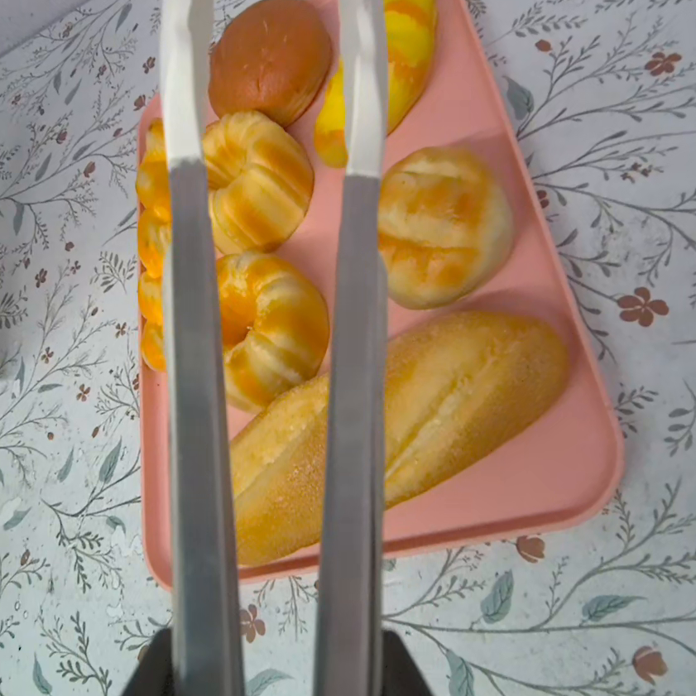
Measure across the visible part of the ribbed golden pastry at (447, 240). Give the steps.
True size ≈ 7.3 cm
Edge pixels: (428, 148), (460, 297)
Apparent size = √((460 - 428)² + (297 - 148)²) = 152 px
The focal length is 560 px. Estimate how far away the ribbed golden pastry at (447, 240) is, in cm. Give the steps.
Distance = focal length · true size / apparent size = 560 · 7.3 / 152 = 26.9 cm
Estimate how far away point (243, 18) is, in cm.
38.8
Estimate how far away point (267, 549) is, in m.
0.28
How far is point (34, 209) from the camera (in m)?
0.55
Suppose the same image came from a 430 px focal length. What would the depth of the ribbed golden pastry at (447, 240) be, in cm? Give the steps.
Distance = focal length · true size / apparent size = 430 · 7.3 / 152 = 20.7 cm
